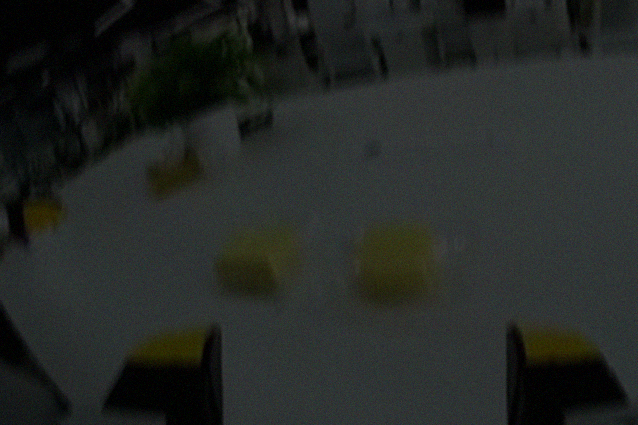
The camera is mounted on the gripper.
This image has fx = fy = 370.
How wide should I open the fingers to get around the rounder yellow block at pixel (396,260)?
7.6 centimetres
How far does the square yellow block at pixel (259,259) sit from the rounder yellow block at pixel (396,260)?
15.0 centimetres
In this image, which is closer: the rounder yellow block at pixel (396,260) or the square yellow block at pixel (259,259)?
The rounder yellow block
